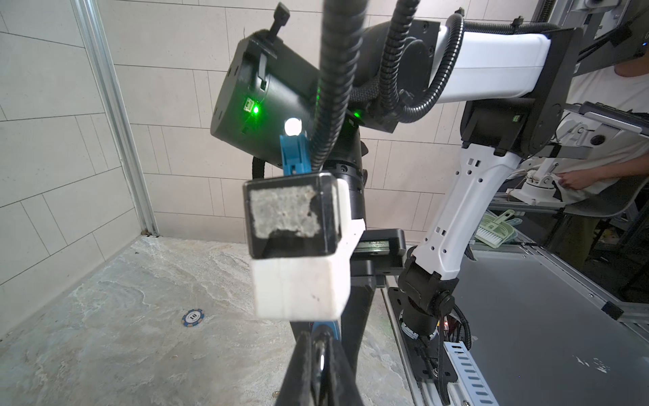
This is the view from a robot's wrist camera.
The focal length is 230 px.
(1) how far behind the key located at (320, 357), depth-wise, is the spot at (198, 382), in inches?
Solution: ~11.4 inches
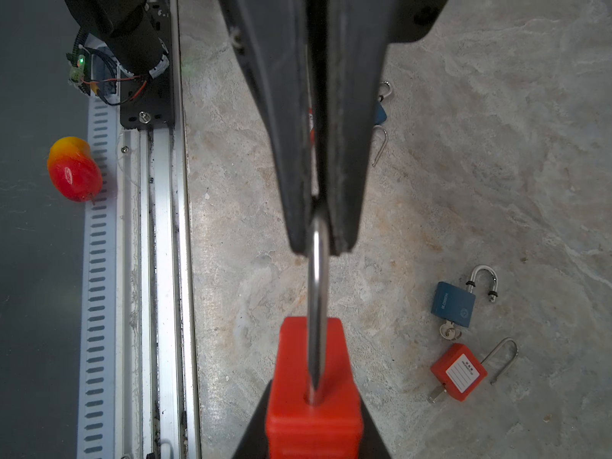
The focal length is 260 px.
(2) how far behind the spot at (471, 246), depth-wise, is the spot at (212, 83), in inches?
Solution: ~2.1 inches
